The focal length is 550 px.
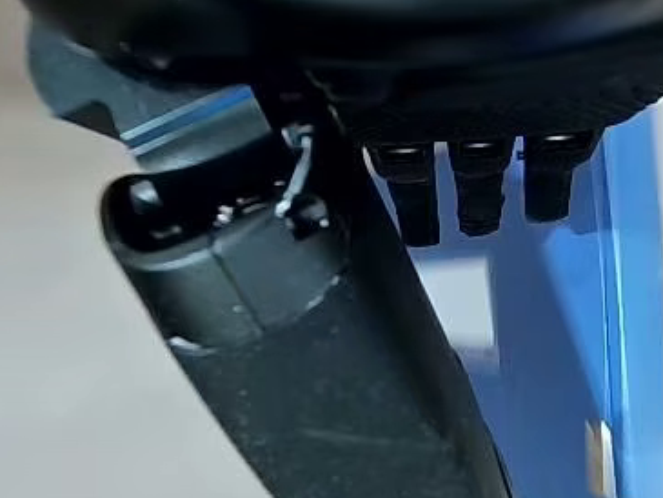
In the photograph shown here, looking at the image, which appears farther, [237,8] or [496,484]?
[496,484]

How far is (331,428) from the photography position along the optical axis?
0.218 feet

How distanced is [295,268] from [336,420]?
0.021m

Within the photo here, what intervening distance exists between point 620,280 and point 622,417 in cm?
3.8

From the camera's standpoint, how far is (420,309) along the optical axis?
69 mm

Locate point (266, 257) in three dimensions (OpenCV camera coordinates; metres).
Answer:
(-0.007, 0.001, 0.058)

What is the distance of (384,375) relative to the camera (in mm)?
64

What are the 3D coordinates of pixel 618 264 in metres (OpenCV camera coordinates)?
(0.081, 0.004, 0.145)

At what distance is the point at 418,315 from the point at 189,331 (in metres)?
0.027

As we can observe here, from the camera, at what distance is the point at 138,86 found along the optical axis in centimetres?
6.1

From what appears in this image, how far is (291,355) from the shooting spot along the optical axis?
6.2 cm

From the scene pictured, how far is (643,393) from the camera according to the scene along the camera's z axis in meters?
0.134

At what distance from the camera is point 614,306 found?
0.465 ft

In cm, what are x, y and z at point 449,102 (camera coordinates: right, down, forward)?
(1.4, -1.7, 6.4)

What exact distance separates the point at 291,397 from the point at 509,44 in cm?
4.5

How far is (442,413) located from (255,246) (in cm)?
3.2

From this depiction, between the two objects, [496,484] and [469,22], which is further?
[496,484]

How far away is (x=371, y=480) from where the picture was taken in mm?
70

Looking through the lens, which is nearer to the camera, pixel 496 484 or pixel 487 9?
pixel 487 9

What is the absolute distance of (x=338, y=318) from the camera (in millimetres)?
61

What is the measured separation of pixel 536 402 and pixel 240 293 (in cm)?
14.0
